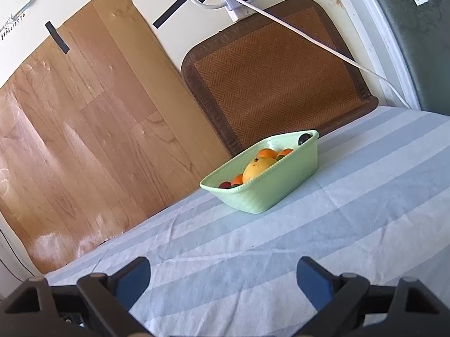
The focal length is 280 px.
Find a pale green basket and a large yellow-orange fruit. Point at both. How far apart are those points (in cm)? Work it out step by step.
Pale green basket: pixel (264, 190), depth ≈ 36.6 cm
Large yellow-orange fruit: pixel (260, 164), depth ≈ 38.4 cm
Gap in the image plane ≈ 3.8 cm
Depth gap = 38.4 - 36.6 = 1.8 cm
Distance = √(gap in the image plane² + depth gap²) = √(3.8² + 1.8²) = 4.2 cm
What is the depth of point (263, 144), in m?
0.531
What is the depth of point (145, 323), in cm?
29.5
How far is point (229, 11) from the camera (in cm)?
52.6
